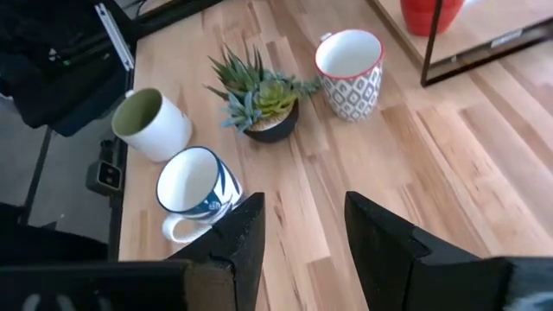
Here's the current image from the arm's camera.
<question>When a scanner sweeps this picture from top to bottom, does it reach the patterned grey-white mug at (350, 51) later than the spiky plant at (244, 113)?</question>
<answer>No</answer>
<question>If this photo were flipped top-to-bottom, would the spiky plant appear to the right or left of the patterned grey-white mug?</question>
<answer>Left</answer>
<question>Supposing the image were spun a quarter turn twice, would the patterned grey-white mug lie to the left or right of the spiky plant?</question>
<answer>Left</answer>
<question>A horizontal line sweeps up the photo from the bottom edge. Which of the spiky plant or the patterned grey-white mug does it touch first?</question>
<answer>The spiky plant</answer>
